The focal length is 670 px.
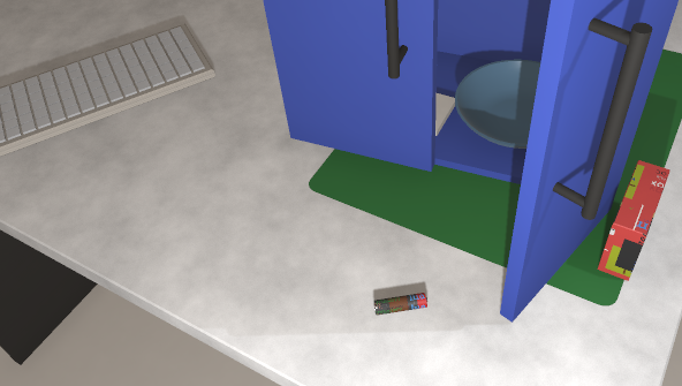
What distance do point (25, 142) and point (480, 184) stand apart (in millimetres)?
567

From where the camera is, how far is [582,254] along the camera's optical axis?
67.3 centimetres

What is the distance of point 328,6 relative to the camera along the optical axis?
640 millimetres

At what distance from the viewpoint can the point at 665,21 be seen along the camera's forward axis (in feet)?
1.676

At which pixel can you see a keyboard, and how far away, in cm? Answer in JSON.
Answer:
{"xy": [66, 98], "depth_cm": 88.3}

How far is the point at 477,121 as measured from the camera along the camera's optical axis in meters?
0.783

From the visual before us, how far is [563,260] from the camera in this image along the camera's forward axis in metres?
0.660

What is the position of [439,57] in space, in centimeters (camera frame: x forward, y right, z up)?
(88.1, 13.1, 18.1)

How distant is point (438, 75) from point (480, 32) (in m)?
0.075

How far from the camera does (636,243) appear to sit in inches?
23.85

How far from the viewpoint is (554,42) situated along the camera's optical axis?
1.283 ft

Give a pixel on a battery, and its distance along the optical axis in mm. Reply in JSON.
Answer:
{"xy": [400, 303], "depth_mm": 639}

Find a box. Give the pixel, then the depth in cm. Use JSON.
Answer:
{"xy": [633, 220], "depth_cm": 60.3}

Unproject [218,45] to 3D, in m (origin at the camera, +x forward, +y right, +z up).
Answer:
(0.959, -0.178, 0.214)

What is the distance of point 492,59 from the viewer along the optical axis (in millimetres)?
864
